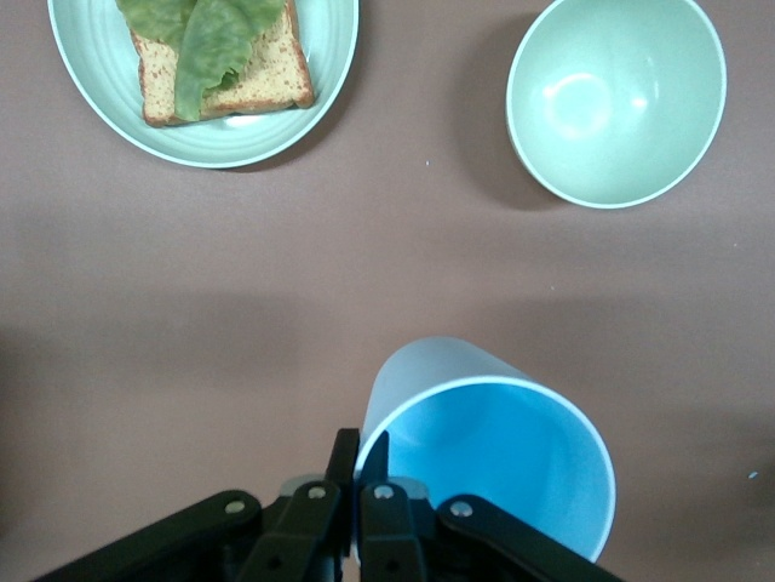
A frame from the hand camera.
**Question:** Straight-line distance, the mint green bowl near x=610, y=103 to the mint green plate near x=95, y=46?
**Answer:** That's roughly 359 millimetres.

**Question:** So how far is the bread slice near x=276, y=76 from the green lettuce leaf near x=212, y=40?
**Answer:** Somewhere around 43 millimetres.

